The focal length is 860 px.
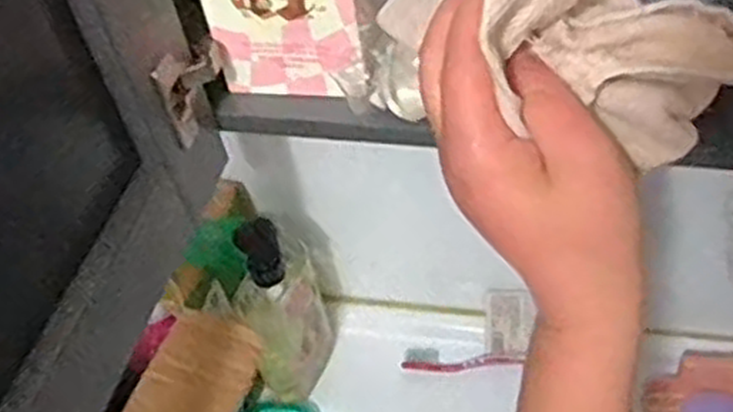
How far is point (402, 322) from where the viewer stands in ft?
2.691

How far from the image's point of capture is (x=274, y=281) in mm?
694

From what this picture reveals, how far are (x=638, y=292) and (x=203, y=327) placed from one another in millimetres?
376

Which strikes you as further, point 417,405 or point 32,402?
point 417,405

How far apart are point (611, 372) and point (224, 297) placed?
0.426m

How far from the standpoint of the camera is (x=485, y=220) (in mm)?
334

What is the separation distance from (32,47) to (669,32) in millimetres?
308

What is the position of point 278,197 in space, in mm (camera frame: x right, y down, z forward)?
(-73, -8, 735)

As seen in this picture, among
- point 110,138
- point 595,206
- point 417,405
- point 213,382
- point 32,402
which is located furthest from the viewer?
point 417,405

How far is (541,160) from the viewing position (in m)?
0.324

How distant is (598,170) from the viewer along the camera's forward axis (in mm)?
317

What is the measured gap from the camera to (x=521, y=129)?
33.3 centimetres

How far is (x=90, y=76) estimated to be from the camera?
0.460 m

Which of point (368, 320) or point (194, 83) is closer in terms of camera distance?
point (194, 83)

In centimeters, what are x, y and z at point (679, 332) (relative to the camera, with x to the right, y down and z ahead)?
(27.5, 11.2, 74.3)

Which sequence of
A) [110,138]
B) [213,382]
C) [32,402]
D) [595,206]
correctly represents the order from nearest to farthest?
[595,206], [32,402], [110,138], [213,382]

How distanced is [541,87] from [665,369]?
1.619 feet

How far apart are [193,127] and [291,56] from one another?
0.238 ft

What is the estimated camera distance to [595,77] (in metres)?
0.328

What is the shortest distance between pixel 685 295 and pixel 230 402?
402 mm

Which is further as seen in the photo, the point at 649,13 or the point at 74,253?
the point at 74,253

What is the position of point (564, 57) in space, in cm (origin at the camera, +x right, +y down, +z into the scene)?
(7.9, -5.9, 33.6)

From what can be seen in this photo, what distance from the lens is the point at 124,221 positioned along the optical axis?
1.575 ft
